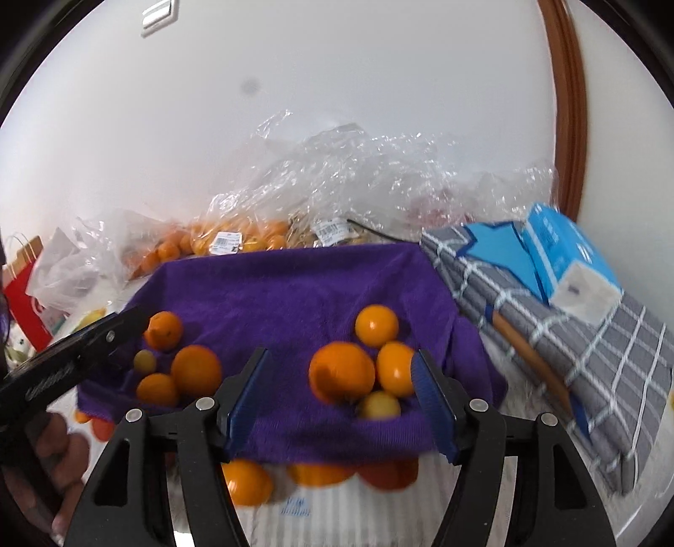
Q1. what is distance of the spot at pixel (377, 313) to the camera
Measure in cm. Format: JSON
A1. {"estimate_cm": 20}

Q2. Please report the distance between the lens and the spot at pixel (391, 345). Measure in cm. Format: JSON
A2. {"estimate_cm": 17}

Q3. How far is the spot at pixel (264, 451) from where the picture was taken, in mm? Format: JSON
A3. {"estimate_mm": 125}

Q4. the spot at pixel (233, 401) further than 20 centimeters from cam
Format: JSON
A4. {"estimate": false}

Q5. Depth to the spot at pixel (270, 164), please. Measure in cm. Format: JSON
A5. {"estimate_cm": 38}

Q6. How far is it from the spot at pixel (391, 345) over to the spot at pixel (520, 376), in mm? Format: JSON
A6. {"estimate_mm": 115}

